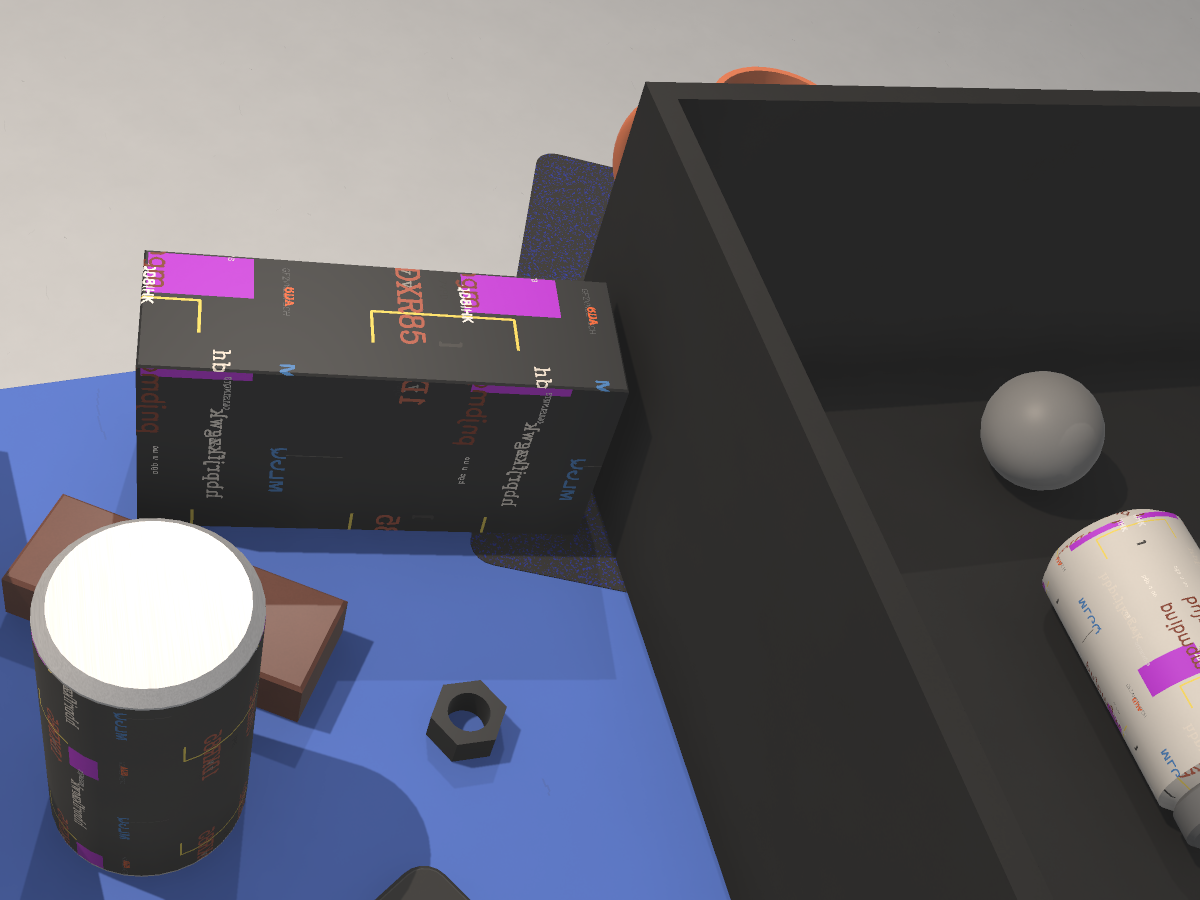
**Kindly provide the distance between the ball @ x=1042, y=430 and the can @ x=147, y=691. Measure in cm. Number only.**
42.7

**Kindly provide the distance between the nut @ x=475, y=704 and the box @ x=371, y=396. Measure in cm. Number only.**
12.4

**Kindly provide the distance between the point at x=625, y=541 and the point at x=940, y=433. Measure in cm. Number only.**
19.4

